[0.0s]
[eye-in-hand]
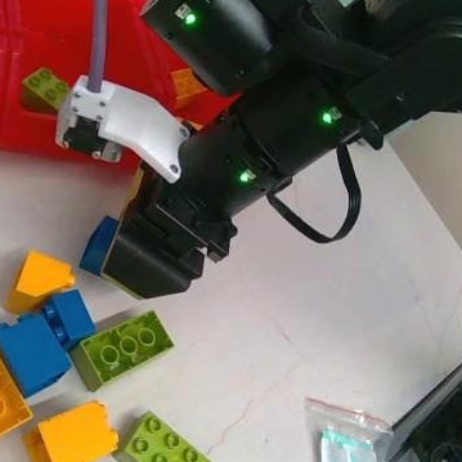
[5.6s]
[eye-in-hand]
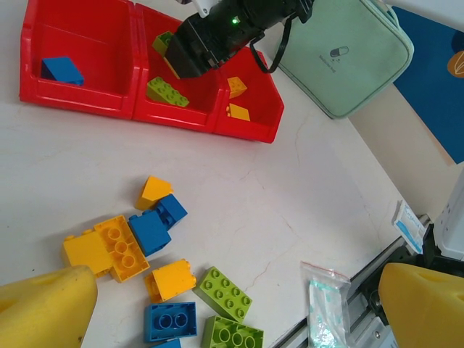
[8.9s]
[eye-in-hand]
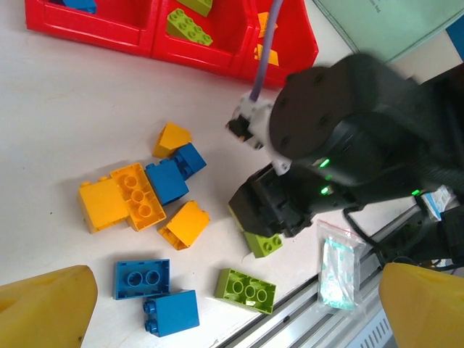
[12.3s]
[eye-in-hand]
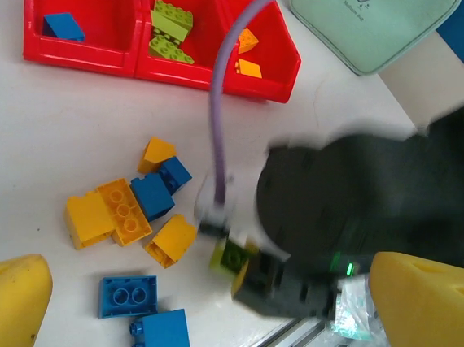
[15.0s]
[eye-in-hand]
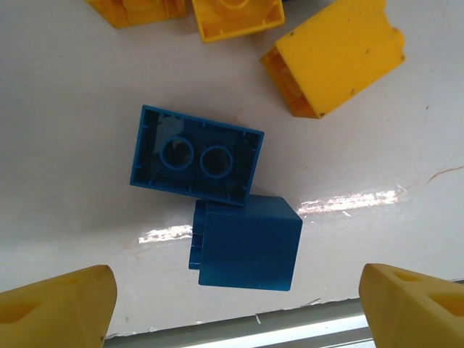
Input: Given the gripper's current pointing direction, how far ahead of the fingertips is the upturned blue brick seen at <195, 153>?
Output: 4.1 centimetres
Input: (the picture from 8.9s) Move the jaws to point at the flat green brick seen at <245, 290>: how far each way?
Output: 1.1 centimetres to the right, 17.4 centimetres down
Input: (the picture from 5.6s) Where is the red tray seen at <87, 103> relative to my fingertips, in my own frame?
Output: 17.8 centimetres to the left, 0.1 centimetres up, 27.4 centimetres forward
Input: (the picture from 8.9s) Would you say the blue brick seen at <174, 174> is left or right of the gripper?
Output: Left
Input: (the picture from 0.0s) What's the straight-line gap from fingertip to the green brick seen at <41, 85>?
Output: 38.8 centimetres
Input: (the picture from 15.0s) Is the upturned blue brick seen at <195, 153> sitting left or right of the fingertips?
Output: Left
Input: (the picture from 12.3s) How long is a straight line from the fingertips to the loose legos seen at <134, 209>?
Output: 23.3 centimetres
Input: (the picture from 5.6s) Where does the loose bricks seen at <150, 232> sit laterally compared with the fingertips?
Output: 8.9 centimetres to the left
